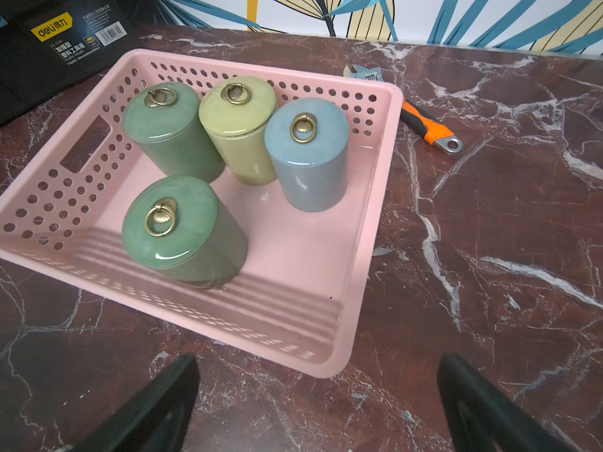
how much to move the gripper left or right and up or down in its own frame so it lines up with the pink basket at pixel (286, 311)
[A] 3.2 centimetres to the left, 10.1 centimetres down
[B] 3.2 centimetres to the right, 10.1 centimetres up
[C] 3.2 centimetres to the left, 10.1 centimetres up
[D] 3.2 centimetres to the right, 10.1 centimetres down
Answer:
A
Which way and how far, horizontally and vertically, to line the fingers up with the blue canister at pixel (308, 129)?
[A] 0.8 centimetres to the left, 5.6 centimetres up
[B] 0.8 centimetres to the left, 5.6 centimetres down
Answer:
A
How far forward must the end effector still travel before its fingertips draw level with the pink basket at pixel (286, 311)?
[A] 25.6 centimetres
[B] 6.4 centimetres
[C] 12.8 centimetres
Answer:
C
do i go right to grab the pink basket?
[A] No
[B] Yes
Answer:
A
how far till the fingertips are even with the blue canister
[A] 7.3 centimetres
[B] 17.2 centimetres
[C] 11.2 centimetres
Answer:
B
